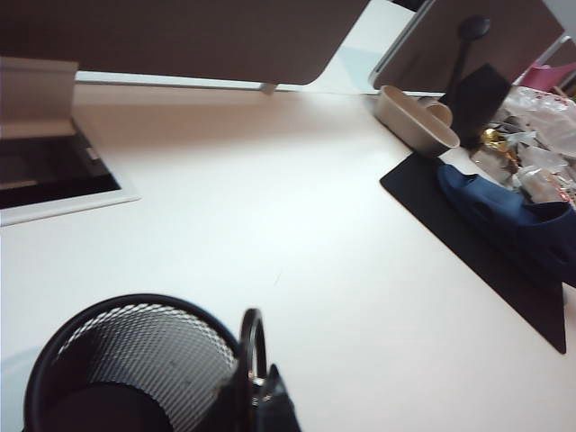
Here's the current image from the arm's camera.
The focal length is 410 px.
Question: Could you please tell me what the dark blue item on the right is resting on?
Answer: A flat black mat

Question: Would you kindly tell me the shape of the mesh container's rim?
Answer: Round

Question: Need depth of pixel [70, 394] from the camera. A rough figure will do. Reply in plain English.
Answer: Looks like 0.23 m.

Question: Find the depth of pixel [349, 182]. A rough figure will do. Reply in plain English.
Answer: It's about 0.59 m away.

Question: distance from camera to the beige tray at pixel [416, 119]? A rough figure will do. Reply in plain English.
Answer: 0.85 m or so.

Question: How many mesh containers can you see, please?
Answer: One

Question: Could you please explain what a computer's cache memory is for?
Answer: It keeps frequently used data close to the processor so that it can be reached quickly.

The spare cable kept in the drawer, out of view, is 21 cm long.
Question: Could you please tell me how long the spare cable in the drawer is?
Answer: 21 cm

